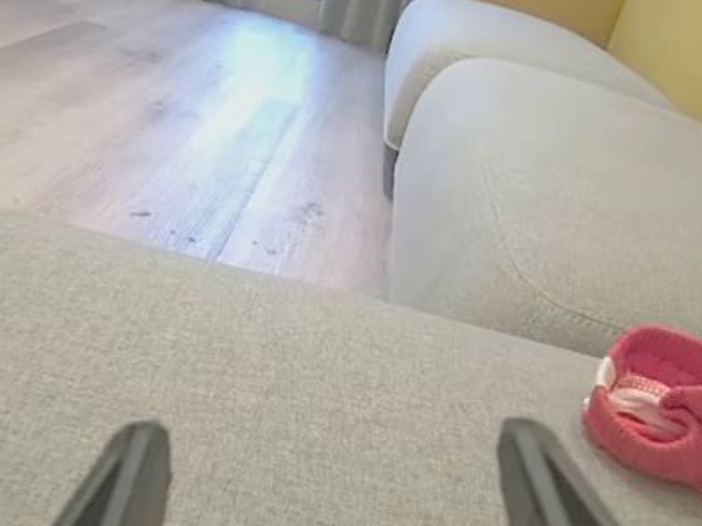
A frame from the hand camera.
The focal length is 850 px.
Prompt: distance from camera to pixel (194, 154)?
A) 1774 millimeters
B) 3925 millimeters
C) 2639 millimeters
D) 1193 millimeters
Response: A

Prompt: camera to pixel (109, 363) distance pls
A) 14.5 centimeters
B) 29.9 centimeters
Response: B

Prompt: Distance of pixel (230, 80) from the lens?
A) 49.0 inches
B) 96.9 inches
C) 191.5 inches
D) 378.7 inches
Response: B

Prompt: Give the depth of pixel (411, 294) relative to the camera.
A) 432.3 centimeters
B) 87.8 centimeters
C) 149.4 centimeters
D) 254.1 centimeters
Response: B

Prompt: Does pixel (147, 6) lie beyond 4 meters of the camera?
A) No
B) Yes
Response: A

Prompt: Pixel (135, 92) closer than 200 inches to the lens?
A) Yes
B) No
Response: A

